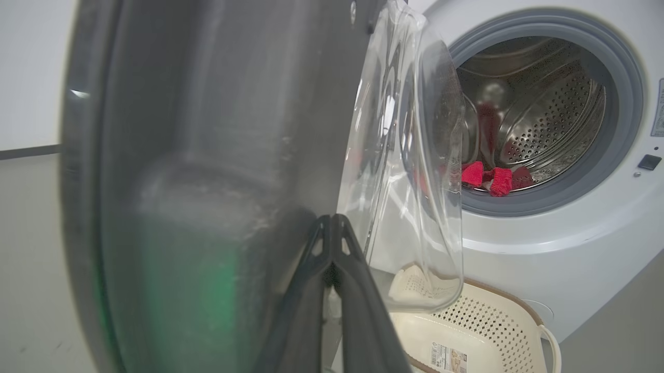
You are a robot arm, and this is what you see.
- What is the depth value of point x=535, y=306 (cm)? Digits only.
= 51.8
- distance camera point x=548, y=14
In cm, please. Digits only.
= 31.5
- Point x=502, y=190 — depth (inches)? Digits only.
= 19.2
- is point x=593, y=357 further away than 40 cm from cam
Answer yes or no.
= yes
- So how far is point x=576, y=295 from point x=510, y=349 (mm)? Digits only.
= 184
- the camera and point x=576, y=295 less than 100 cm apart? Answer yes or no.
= yes
